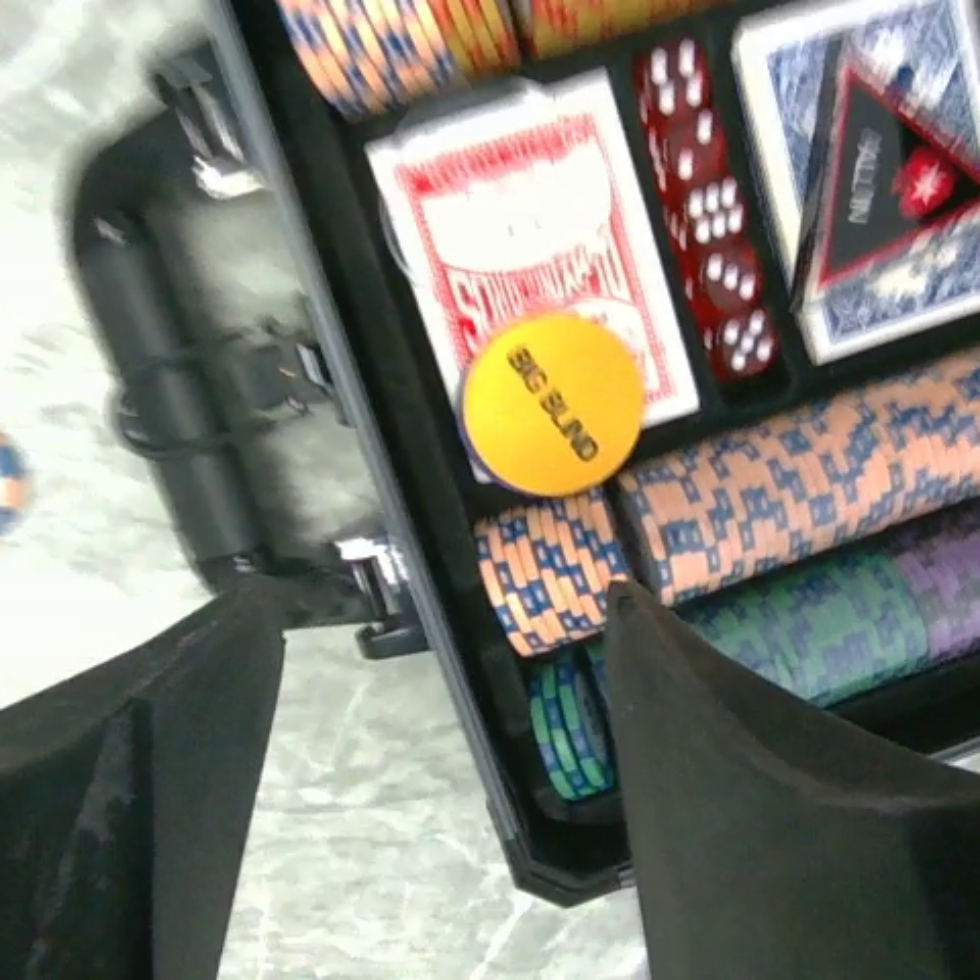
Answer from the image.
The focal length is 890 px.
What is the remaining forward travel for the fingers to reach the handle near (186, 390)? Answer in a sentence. For the fingertips to be even with the handle near (186, 390), the arm must advance 88 millimeters.
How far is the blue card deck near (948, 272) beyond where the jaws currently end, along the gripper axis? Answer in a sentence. The approach-axis offset between the TCP and the blue card deck near (948, 272) is 123 millimeters.
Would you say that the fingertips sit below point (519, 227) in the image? Yes.
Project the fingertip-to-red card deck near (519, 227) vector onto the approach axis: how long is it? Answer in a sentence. Along where the gripper points, the separation between its tips and the red card deck near (519, 227) is 116 millimeters.
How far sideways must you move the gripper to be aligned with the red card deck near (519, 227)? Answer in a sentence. The arm's lateral step to align the jaws with the red card deck near (519, 227) is 17 millimeters right.
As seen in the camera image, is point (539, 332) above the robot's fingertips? Yes.
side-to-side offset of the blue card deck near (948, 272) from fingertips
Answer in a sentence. Measured left/right from the fingertips, the blue card deck near (948, 272) sits 138 millimeters right.
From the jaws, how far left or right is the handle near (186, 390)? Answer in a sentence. The side offset from the fingertips to the handle near (186, 390) works out to 71 millimeters left.
